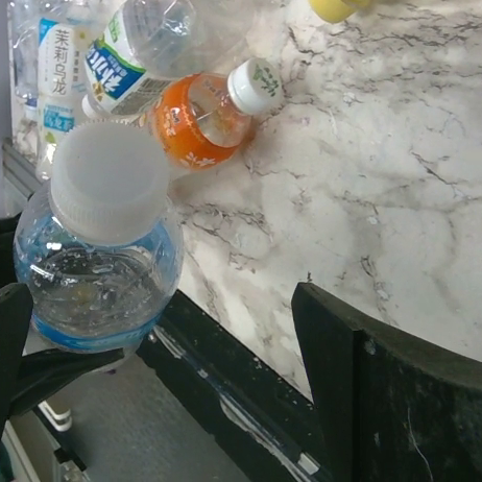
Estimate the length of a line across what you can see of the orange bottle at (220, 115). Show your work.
True span ≈ 5.8 cm
Opposite edges: (191, 75), (242, 145)
Span in pixels = √((242 - 191)² + (145 - 75)²) = 87 px
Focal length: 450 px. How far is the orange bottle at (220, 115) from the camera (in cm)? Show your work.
Depth = focal length · true span / span in pixels = 450 · 5.8 / 87 = 30.0 cm
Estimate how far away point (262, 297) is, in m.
0.358
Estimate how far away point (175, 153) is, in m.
0.312
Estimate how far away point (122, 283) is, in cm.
16.2
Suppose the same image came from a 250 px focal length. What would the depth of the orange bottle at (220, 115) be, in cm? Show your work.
Depth = focal length · true span / span in pixels = 250 · 5.8 / 87 = 16.7 cm
